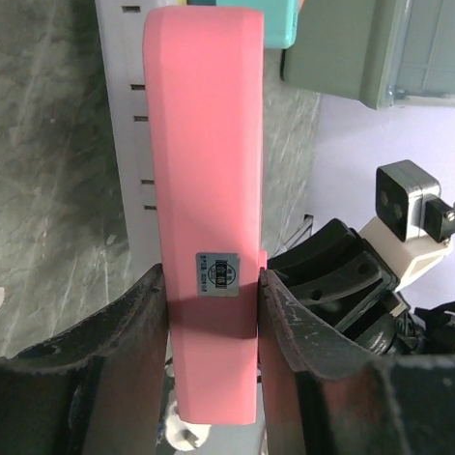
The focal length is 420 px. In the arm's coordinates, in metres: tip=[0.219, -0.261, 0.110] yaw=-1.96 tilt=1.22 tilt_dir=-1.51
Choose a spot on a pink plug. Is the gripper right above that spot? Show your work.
Pink plug: pixel (204, 136)
Where the gripper would land: (14, 225)
Error right in the image: about -0.011 m (measured parallel to the ground, though from here the point appears right of the landing spot)
Error up in the image: about 0.053 m
Image right, in the arm's axes = (cos(yaw), sin(yaw)) = (cos(-1.96), sin(-1.96)) = (-0.379, -0.925)
Image up, in the arm's axes = (-sin(yaw), cos(yaw)) = (0.925, -0.379)
Move = error right * image right + error up * image up = -0.011 * (-0.379, -0.925) + 0.053 * (0.925, -0.379) = (0.053, -0.010) m
Goal = tip + move = (0.219, -0.261) + (0.053, -0.010) = (0.272, -0.271) m
Distance to move = sqrt(0.053^2 + (-0.010)^2) = 0.054 m
Lined up (within 0.02 m)? 0.054 >= 0.02, so no
